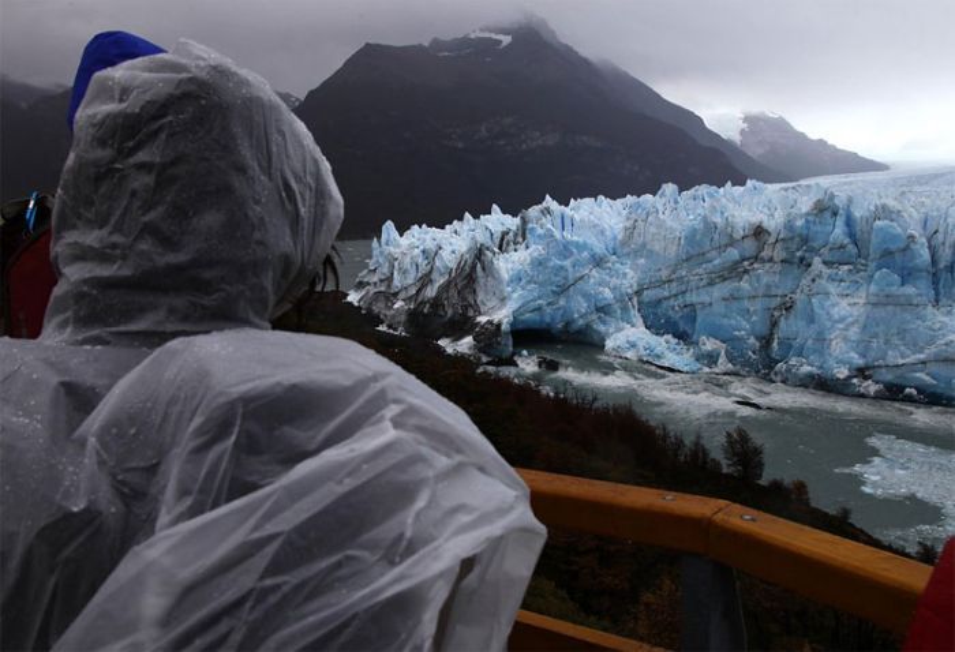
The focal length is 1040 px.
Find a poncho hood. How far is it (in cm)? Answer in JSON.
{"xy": [184, 205], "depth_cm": 102.3}
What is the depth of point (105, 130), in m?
1.040
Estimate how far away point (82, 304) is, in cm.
104.8
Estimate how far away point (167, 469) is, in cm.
94.6
